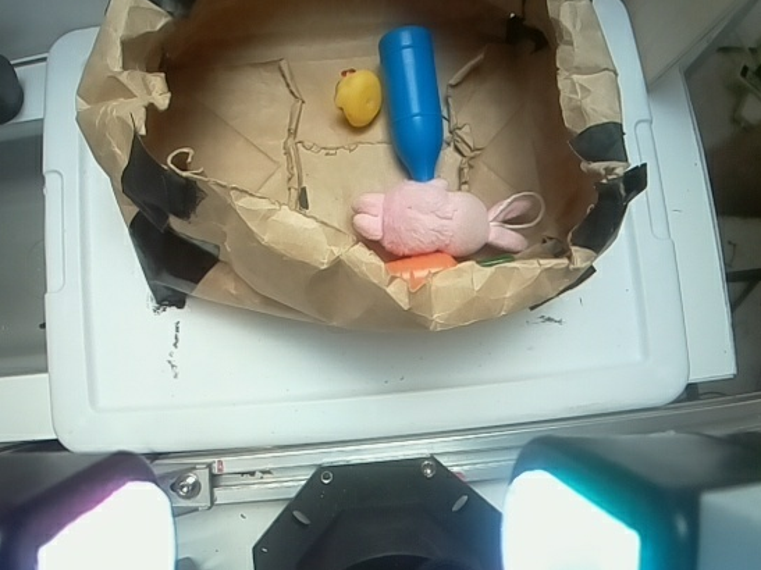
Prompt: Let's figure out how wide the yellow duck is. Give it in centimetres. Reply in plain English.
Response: Approximately 2.8 cm.

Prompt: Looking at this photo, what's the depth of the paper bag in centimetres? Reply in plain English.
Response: 29.1 cm, roughly.

